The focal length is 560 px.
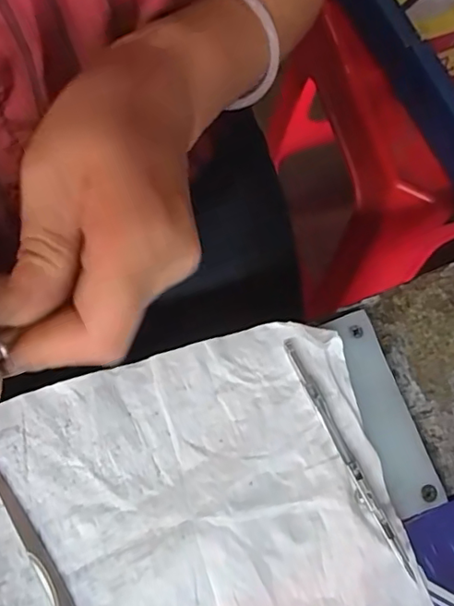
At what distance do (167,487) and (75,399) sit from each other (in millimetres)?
57

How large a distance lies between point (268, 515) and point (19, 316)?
0.132 m

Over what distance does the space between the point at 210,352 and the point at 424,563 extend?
0.132m

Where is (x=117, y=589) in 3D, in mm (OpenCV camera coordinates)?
(-46, 120, 227)

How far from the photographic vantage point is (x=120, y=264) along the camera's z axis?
0.178 meters

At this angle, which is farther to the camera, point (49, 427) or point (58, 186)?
point (49, 427)

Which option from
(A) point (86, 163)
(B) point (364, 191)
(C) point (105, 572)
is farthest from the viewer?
(B) point (364, 191)

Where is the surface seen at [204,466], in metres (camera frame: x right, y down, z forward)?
(-0.010, 0.073, 0.244)

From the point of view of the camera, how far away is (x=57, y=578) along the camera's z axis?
22.8 cm

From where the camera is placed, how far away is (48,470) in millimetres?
241

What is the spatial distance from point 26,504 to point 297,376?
132mm

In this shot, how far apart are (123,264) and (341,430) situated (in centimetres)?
12.9

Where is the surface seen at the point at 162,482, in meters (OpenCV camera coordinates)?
(-0.028, 0.079, 0.243)

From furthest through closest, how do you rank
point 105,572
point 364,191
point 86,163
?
point 364,191, point 105,572, point 86,163

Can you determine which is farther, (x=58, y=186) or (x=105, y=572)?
(x=105, y=572)

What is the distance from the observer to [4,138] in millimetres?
251

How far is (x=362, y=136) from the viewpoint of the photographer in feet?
1.773

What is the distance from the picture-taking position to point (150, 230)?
179 mm

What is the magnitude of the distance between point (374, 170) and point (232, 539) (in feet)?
1.285

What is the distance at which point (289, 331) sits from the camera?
0.854ft

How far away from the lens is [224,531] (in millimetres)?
232

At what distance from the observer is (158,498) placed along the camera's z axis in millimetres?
239
